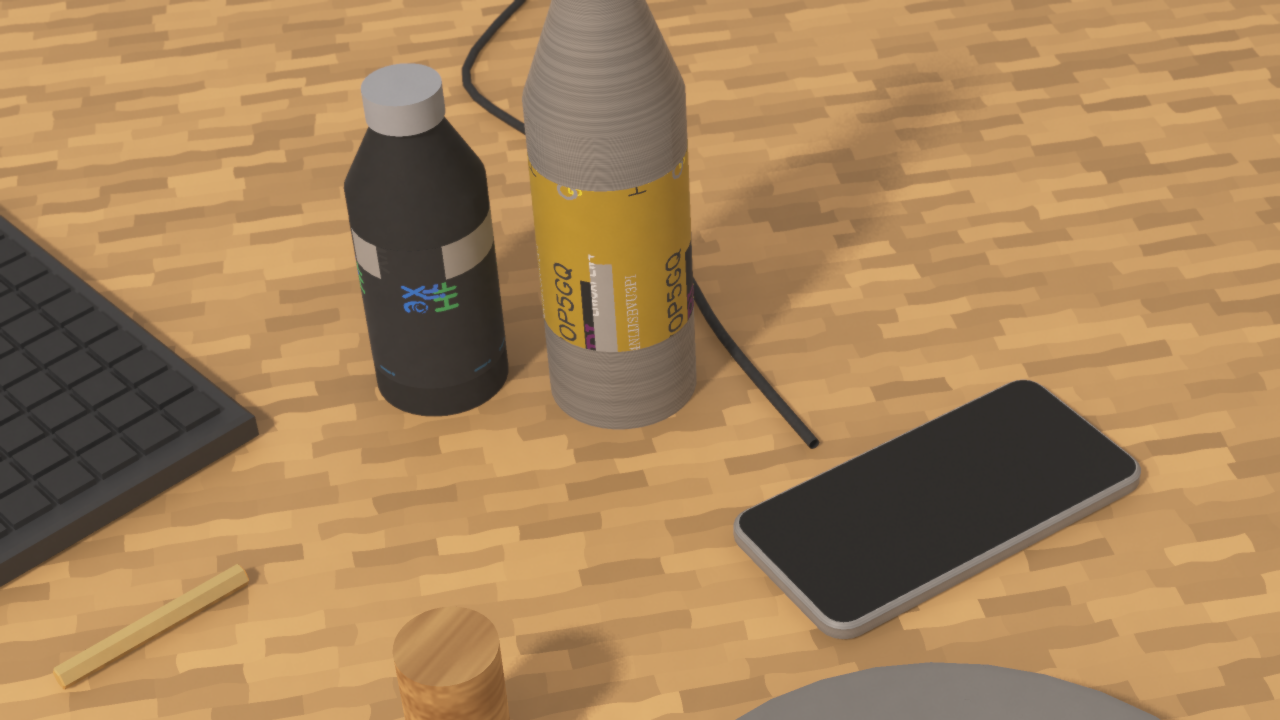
Straight-line distance, point column 149, row 696 to the bottle at column 424, row 249: 19.1cm.
Taking depth into account, point column 368, row 717 and the phone at column 933, row 507 are 22.0cm apart.
The bottle at column 424, row 249 lies at roughly 74.7cm from the camera.
